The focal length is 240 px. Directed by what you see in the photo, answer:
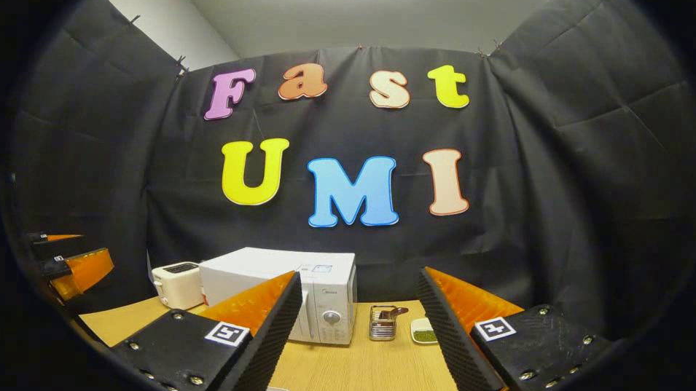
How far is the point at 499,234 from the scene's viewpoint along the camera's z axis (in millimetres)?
801

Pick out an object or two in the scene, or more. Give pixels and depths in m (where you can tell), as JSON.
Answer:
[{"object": "wooden tabletop", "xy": [355, 375]}, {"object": "white toaster", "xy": [178, 284], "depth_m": 0.552}]

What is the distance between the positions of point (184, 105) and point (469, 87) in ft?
5.047

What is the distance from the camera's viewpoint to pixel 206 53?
168.7cm

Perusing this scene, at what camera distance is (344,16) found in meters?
1.718

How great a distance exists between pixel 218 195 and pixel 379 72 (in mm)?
987

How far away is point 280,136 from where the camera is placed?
3.067 ft

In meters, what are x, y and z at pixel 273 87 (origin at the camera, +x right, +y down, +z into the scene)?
(-0.368, -0.587, 0.967)

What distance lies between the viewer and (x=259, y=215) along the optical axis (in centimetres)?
89.6

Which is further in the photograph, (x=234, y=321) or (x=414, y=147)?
(x=414, y=147)

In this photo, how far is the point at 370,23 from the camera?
6.012 ft

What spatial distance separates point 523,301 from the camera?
671mm

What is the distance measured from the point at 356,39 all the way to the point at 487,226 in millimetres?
2570

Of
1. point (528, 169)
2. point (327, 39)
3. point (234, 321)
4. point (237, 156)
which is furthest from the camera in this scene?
point (327, 39)

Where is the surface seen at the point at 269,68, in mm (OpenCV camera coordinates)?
(-420, -733, 985)

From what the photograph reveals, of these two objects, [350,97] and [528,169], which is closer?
[528,169]

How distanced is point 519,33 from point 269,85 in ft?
4.221

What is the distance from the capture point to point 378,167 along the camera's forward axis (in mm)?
906
